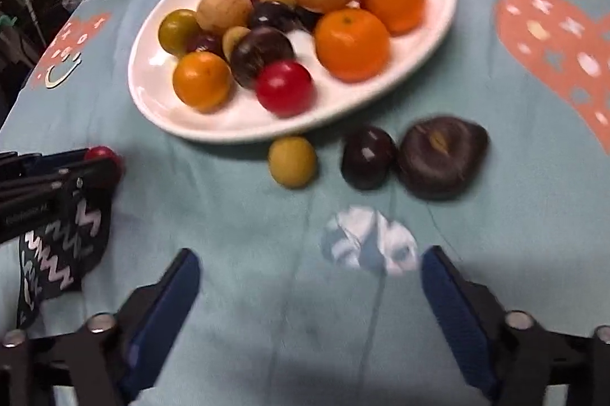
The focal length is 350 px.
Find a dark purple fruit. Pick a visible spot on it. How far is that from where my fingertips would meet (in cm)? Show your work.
Where the fingertips would meet: at (315, 256), depth ~ 12.9 cm
Dark purple fruit: at (370, 153), depth ~ 16.2 cm
Ahead = object depth - fingertip depth = 16.2 - 12.9 = 3.3 cm
Right of the fingertips ~ 2.7 cm
Down from the fingertips ~ -4.0 cm
Straight-line distance = sqrt(ahead**2 + right**2 + down**2) = sqrt(3.3**2 + 2.7**2 + (-4.0)**2) = 5.8 cm
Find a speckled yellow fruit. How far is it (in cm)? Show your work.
Pixel: (292, 155)
Edge pixels: (292, 136), (292, 189)
Size in the image = 189 - 136 = 53 px
Real size ~ 2.7 cm
Depth = focal length * real size / size in the image = 350 * 2.7 / 53 = 17.8 cm
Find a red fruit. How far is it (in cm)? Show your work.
Pixel: (286, 92)
Edge pixels: (257, 97), (312, 79)
Size in the image = sqrt((312 - 257)**2 + (97 - 79)**2) = 58 px
Real size ~ 3.2 cm
Depth = focal length * real size / size in the image = 350 * 3.2 / 58 = 19.3 cm
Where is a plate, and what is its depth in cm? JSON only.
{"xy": [168, 115], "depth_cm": 21.5}
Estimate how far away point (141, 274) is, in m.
0.183
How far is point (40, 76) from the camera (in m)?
0.355
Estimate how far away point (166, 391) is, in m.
0.143
